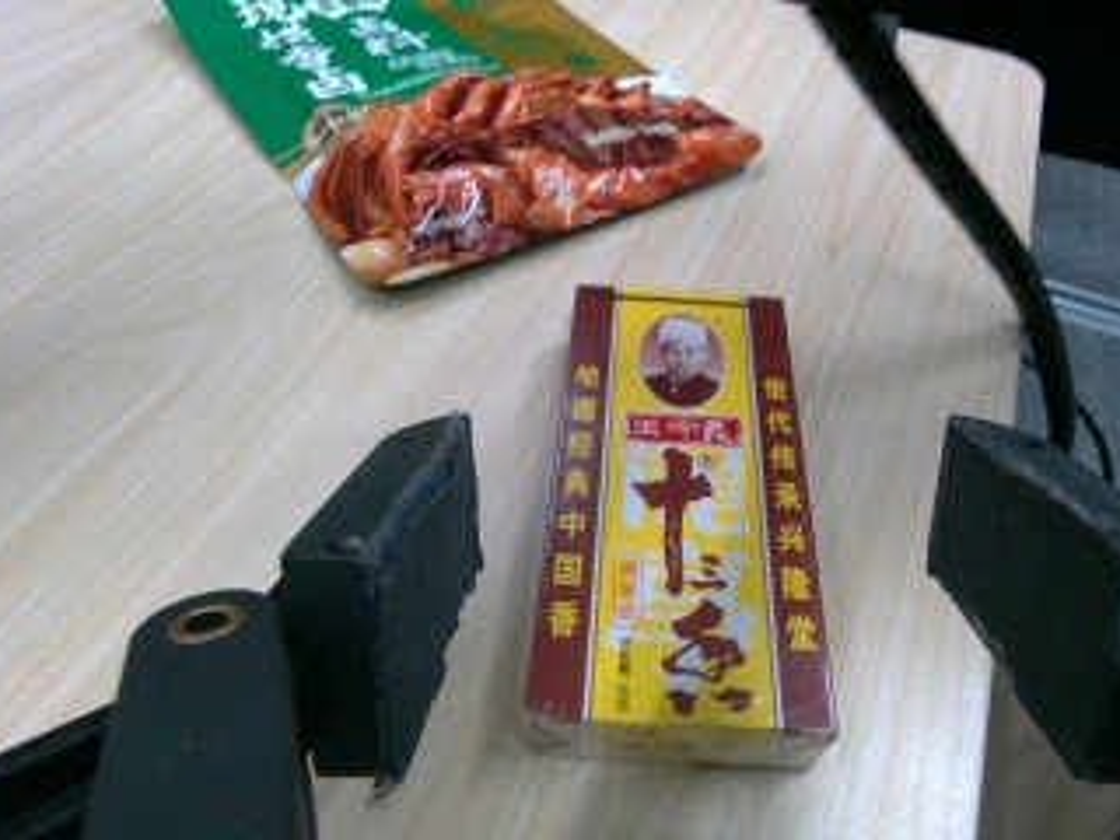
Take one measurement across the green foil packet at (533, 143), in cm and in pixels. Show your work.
Physical size ≈ 18.6 cm
Endpoints: (260, 143), (757, 143)
Apparent size = 757 - 260 = 497 px
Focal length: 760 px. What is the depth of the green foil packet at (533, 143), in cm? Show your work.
Depth = focal length · physical size / apparent size = 760 · 18.6 / 497 = 28.4 cm
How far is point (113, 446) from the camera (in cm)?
19.7
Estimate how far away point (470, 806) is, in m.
0.15
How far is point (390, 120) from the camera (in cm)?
27.9
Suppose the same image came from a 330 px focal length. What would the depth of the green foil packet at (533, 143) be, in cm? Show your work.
Depth = focal length · physical size / apparent size = 330 · 18.6 / 497 = 12.4 cm
